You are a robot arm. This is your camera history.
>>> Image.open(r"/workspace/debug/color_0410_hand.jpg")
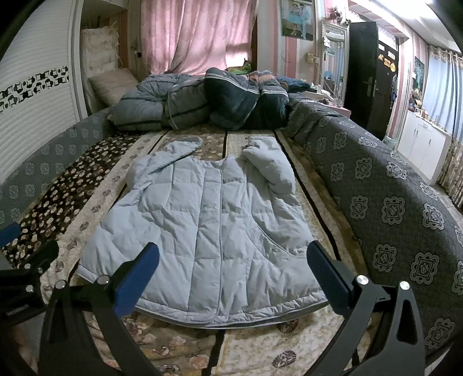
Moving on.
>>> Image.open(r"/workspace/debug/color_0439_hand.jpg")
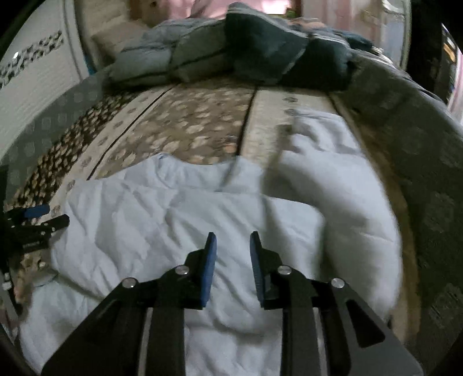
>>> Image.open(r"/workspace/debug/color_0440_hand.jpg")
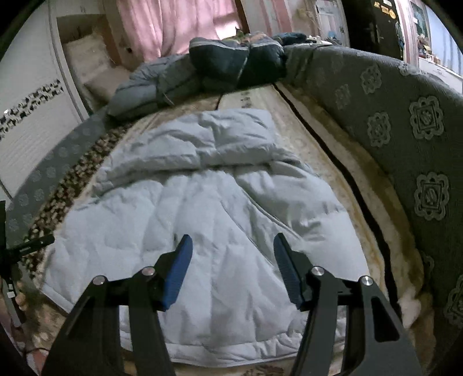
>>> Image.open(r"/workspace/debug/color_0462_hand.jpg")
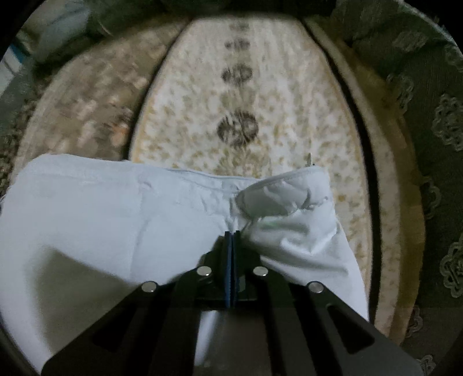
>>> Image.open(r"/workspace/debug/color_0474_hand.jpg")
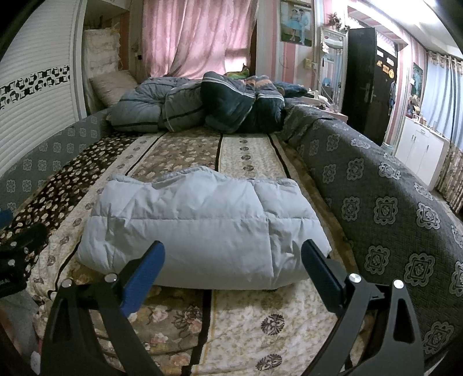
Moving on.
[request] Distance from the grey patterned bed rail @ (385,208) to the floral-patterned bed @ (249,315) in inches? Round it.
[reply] Between the floral-patterned bed @ (249,315) and the grey patterned bed rail @ (385,208), the distance is 15 inches.
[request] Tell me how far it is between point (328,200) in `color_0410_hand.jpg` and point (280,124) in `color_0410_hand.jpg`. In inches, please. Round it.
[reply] A string stretched from point (328,200) in `color_0410_hand.jpg` to point (280,124) in `color_0410_hand.jpg` would measure 28 inches.
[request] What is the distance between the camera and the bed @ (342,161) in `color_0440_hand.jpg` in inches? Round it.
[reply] The distance from the camera to the bed @ (342,161) in `color_0440_hand.jpg` is 12 inches.
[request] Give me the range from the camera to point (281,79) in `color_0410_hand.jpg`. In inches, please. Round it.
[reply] The camera depth at point (281,79) in `color_0410_hand.jpg` is 52 inches.
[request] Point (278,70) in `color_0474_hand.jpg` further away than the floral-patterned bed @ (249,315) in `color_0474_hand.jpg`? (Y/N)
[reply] Y.
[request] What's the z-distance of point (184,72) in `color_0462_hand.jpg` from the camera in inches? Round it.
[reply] Looking through the camera, point (184,72) in `color_0462_hand.jpg` is about 9 inches away.
